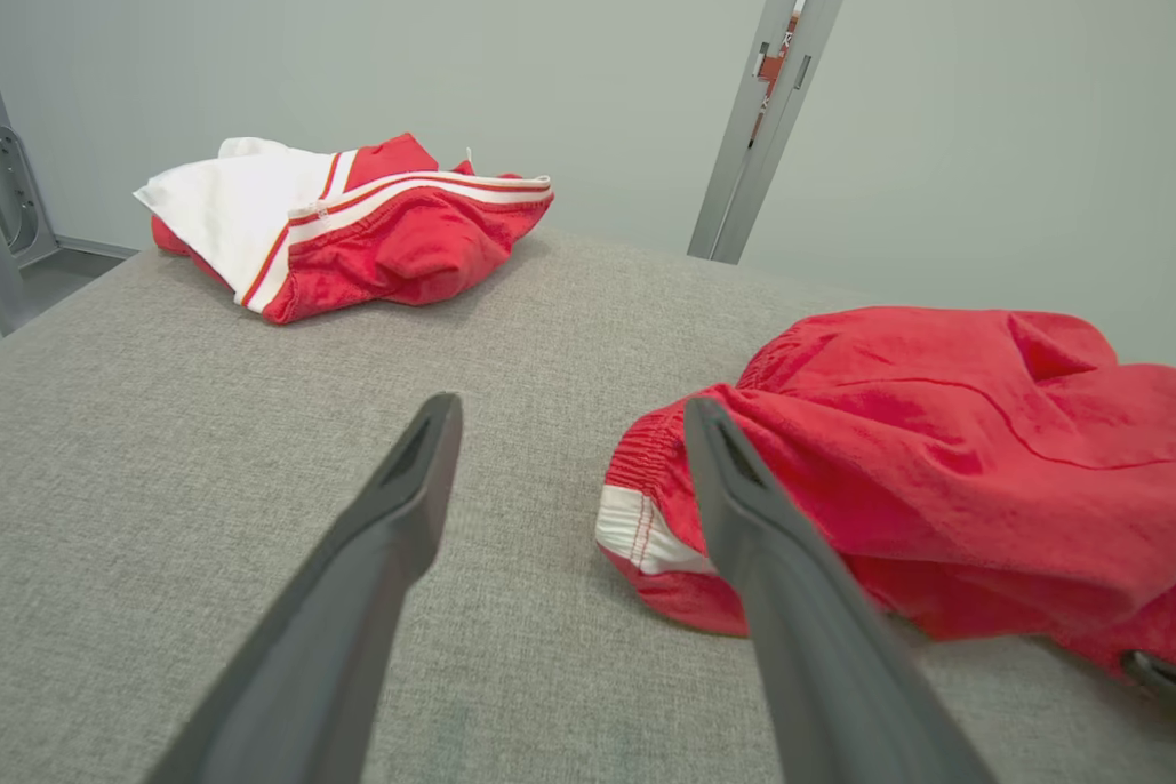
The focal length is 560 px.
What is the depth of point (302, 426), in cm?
22.8
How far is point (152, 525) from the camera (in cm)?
18.7
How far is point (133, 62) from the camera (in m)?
0.692
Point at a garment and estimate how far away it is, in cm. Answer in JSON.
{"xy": [324, 232], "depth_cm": 28.0}
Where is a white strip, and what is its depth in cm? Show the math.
Location: (633, 532)
Opposite edges: (599, 505), (705, 573)
Size in pixels = sqrt((705 - 599)**2 + (573 - 505)**2) = 126 px
Actual size ~ 3.9 cm
Distance from the camera = focal length * actual size / size in pixels = 560 * 3.9 / 126 = 17.3 cm
